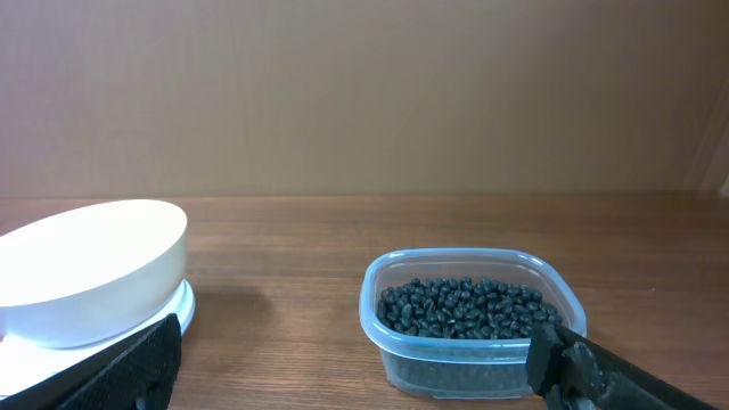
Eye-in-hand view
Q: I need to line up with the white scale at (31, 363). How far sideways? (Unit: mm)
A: Maybe 259mm left.
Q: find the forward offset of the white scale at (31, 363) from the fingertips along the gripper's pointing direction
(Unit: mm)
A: Close to 135mm.
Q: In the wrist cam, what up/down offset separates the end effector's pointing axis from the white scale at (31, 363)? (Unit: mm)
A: Nudge it 162mm down.
